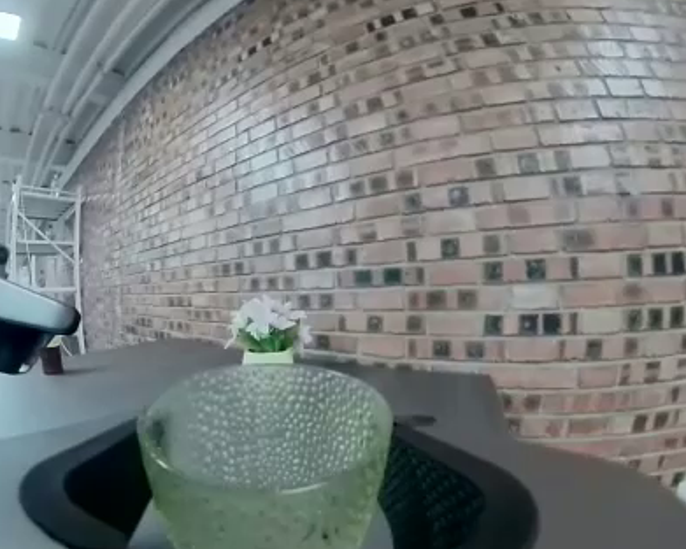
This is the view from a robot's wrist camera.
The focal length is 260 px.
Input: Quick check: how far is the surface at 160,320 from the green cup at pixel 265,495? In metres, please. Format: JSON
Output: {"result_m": 1.379}
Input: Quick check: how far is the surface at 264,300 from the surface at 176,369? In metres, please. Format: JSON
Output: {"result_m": 0.347}
